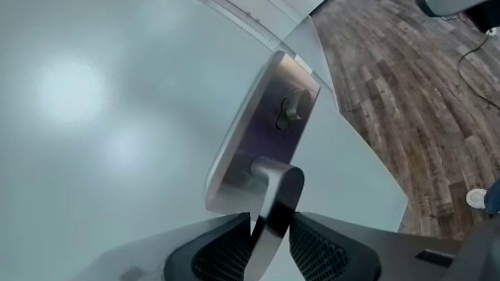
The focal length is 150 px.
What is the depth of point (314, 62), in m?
1.537
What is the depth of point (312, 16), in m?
3.146
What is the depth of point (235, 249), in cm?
7.6
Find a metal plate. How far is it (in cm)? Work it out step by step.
Location: (254, 137)
Endpoints: (233, 124), (292, 154)
Apparent size = √((292 − 233)² + (154 − 124)²) = 66 px
Actual size ≈ 5.9 cm
Distance from the camera = focal length × actual size / apparent size = 150 × 5.9 / 66 = 13.4 cm
